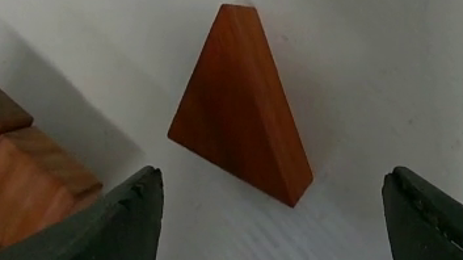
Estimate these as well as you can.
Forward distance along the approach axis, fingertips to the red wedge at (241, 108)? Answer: Roughly 1.1 centimetres.
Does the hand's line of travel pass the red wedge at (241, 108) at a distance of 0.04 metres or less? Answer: Yes
